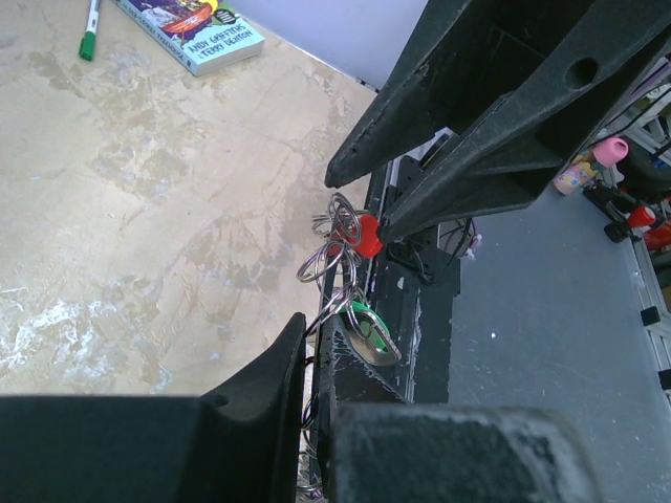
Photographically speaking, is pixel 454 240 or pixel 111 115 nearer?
pixel 111 115

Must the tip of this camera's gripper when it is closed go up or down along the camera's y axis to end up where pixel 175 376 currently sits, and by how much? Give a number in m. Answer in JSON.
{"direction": "down", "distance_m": 0.079}

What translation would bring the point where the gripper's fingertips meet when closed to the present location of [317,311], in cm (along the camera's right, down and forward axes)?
(-1.8, 3.7, 30.1)

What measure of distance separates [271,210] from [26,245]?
0.769 ft

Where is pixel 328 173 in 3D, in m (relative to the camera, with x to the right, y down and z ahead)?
(-0.005, -0.030, 0.153)

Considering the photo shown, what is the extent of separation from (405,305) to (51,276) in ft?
1.173

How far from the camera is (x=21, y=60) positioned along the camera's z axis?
1.419ft

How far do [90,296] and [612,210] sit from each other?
91.3 centimetres

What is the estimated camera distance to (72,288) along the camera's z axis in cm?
34.6

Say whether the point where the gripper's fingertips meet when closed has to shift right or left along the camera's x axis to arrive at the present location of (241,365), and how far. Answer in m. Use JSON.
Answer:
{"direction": "left", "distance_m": 0.083}

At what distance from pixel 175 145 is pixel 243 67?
19.3 cm

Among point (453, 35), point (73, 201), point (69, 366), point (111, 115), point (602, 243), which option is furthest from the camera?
point (602, 243)

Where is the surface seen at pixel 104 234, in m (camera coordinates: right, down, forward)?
(-0.222, -0.020, 0.380)

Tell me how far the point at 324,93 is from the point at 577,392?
563 millimetres

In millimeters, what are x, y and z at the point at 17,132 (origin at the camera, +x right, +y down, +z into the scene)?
(-314, -119, 392)

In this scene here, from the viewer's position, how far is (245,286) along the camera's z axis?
41.7 centimetres

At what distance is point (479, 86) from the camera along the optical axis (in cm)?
17.7

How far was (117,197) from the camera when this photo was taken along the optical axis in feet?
1.325

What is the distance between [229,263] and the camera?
0.422 meters

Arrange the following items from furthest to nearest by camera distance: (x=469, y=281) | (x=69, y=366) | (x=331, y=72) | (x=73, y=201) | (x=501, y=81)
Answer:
(x=331, y=72)
(x=469, y=281)
(x=73, y=201)
(x=69, y=366)
(x=501, y=81)

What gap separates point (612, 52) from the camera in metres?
0.117

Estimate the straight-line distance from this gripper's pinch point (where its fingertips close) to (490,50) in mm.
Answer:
129

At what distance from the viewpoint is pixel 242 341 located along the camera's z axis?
0.388 m

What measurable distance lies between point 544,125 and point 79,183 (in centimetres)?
40.9

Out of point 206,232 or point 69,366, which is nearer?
point 69,366

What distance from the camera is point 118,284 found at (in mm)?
363

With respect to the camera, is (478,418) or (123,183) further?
(123,183)
